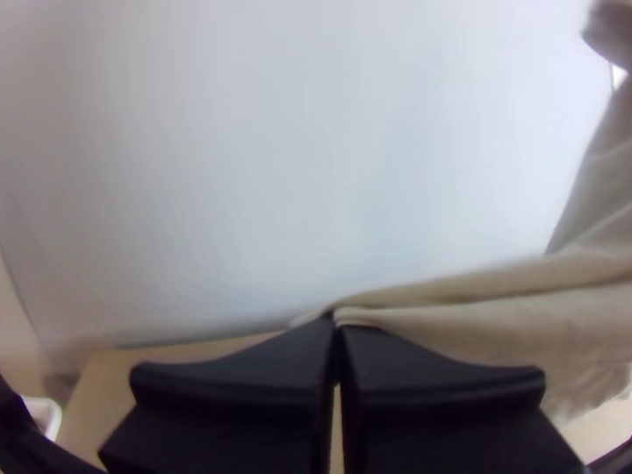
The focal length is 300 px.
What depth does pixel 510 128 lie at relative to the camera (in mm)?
539

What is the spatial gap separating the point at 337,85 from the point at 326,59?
0.051 metres

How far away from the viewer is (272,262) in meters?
0.560

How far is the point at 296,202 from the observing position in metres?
0.527

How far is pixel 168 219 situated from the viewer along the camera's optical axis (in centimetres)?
50.0

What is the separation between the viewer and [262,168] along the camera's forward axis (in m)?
0.496

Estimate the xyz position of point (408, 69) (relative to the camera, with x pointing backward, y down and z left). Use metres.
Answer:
(-0.470, -0.305, -0.163)

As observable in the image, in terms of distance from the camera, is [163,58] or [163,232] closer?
[163,58]

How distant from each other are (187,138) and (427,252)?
0.515m

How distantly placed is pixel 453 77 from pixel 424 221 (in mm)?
300

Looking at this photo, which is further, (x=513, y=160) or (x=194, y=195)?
(x=513, y=160)

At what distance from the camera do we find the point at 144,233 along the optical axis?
50.0 centimetres

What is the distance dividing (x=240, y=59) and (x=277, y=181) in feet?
0.726

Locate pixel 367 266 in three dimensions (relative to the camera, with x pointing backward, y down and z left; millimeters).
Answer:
(-597, 59, -102)

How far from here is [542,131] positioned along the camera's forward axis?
0.553 meters

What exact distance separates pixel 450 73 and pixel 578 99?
471 millimetres

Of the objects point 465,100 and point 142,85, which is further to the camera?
point 465,100

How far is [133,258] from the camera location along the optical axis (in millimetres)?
513

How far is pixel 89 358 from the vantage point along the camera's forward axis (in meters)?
0.443

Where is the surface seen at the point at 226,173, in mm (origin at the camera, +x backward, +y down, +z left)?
(-489, -107, 153)

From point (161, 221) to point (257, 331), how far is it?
297 millimetres
